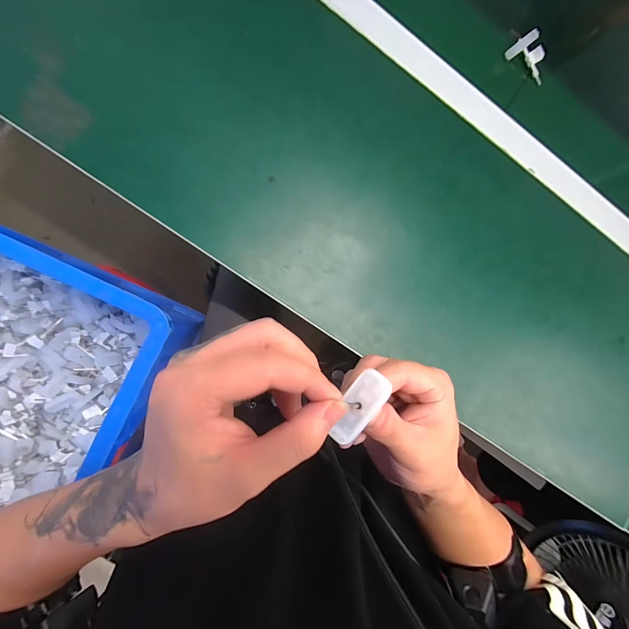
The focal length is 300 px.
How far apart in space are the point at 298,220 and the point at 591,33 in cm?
105.8

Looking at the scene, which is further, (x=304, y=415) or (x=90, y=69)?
(x=90, y=69)

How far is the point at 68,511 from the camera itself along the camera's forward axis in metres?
0.17

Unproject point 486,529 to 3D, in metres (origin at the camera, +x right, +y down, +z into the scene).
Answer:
(0.152, 0.189, 0.268)

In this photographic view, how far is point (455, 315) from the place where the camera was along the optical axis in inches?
13.91

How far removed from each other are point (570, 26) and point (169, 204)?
1.10 meters

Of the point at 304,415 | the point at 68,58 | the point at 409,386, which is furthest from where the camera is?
the point at 68,58

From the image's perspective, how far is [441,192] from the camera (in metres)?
0.36

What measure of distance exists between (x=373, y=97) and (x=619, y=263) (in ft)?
1.20

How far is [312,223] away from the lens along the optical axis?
1.063 feet

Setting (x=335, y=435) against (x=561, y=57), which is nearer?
(x=335, y=435)

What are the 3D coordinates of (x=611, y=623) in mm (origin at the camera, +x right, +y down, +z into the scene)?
(390, 406, 400)

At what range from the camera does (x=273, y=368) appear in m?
0.14

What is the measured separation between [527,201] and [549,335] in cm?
16.3

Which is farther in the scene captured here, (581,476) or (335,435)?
(581,476)

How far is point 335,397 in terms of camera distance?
152mm

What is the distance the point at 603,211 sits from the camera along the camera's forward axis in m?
0.39

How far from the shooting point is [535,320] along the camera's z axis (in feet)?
1.21

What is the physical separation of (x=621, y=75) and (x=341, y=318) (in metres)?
1.22

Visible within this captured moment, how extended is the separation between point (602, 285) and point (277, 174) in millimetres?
417

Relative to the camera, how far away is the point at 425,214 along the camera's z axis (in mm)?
352

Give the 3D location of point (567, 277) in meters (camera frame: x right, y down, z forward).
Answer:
(0.309, -0.045, 0.373)

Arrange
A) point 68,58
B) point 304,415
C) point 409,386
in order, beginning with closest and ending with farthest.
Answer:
point 304,415 < point 409,386 < point 68,58
